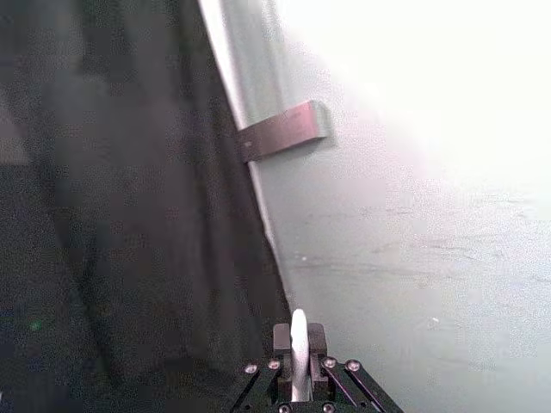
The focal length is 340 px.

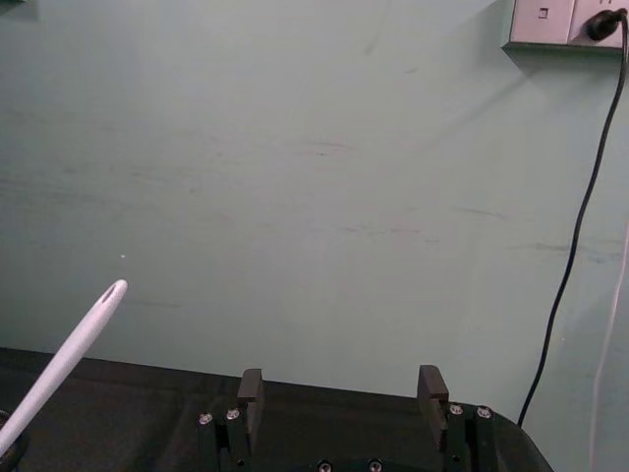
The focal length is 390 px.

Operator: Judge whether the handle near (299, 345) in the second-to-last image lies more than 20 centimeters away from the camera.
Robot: no
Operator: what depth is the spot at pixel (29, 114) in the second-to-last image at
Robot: 71.8 centimeters
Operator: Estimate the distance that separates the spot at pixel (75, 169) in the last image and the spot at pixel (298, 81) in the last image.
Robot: 45.1 centimeters
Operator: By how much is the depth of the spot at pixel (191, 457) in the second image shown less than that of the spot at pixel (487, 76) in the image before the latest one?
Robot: 23.8 centimeters
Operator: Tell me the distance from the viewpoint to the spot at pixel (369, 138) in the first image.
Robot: 72.5 centimeters
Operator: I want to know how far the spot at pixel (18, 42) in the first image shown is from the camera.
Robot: 71.1 centimeters
